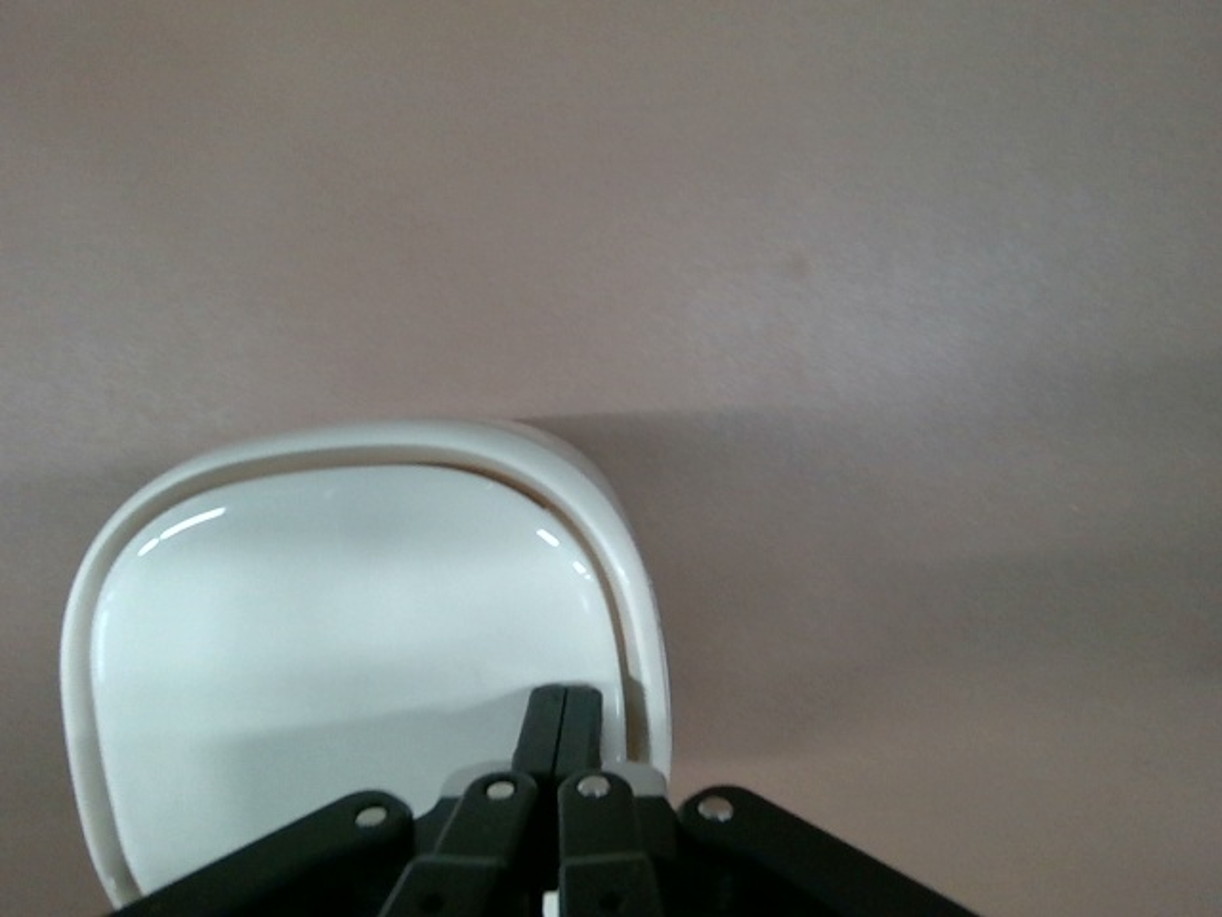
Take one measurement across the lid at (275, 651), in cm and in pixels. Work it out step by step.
Physical size ≈ 13.0 cm
Opposite edges: (65, 703), (640, 562)
Apparent size = sqrt((640 - 65)^2 + (703 - 562)^2) = 592 px
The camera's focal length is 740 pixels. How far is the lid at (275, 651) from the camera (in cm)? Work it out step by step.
Distance = focal length * physical size / apparent size = 740 * 13.0 / 592 = 16.2 cm
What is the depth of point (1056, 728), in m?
0.291
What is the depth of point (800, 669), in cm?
29.0
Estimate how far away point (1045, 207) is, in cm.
27.1
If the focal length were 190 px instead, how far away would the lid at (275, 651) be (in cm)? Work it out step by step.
Distance = focal length * physical size / apparent size = 190 * 13.0 / 592 = 4.2 cm
